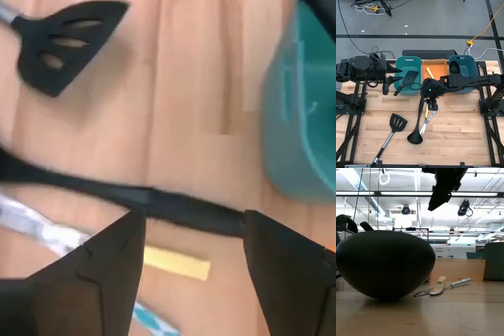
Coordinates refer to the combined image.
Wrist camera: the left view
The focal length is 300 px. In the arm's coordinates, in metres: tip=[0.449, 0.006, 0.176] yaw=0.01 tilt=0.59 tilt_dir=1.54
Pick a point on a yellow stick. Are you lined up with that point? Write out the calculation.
Yellow stick: pixel (175, 263)
Where the gripper would land: (176, 233)
Offset right in the picture ≈ -0.001 m
Offset up in the picture ≈ -0.027 m
Picture right, in the arm's axes = (cos(yaw), sin(yaw)) = (cos(0.01), sin(0.01)) = (1.000, 0.010)
Picture up, in the arm's axes = (-sin(yaw), cos(yaw)) = (-0.010, 1.000)
Move = offset right × picture right + offset up × picture up = -0.001 × (1.000, 0.010) + (-0.027) × (-0.010, 1.000) = (-0.001, -0.027) m
New position = tip + move = (0.449, 0.006) + (-0.001, -0.027) = (0.448, -0.021) m
Length of the move = √((-0.001)² + (-0.027)²) = 0.027 m
Lined up (within 0.02 m)? 0.027 ≥ 0.02, so no
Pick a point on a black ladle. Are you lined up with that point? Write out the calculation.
Black ladle: pixel (15, 168)
Where the gripper would land: (176, 233)
Offset right in the picture ≈ -0.151 m
Offset up in the picture ≈ 0.058 m
Picture right, in the arm's axes = (cos(yaw), sin(yaw)) = (cos(0.01), sin(0.01)) = (1.000, 0.010)
Picture up, in the arm's axes = (-sin(yaw), cos(yaw)) = (-0.010, 1.000)
Move = offset right × picture right + offset up × picture up = -0.151 × (1.000, 0.010) + 0.058 × (-0.010, 1.000) = (-0.152, 0.056) m
New position = tip + move = (0.449, 0.006) + (-0.152, 0.056) = (0.297, 0.062) m
Length of the move = √((-0.152)² + 0.056²) = 0.162 m
Lined up (within 0.02 m)? 0.162 ≥ 0.02, so no
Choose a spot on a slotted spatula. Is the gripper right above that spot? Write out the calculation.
Slotted spatula: pixel (66, 42)
Where the gripper would land: (176, 233)
Offset right in the picture ≈ -0.110 m
Offset up in the picture ≈ 0.183 m
Picture right, in the arm's axes = (cos(yaw), sin(yaw)) = (cos(0.01), sin(0.01)) = (1.000, 0.010)
Picture up, in the arm's axes = (-sin(yaw), cos(yaw)) = (-0.010, 1.000)
Move = offset right × picture right + offset up × picture up = -0.110 × (1.000, 0.010) + 0.183 × (-0.010, 1.000) = (-0.112, 0.182) m
New position = tip + move = (0.449, 0.006) + (-0.112, 0.182) = (0.337, 0.188) m
Length of the move = √((-0.112)² + 0.182²) = 0.214 m
Lined up (within 0.02 m)? 0.214 ≥ 0.02, so no
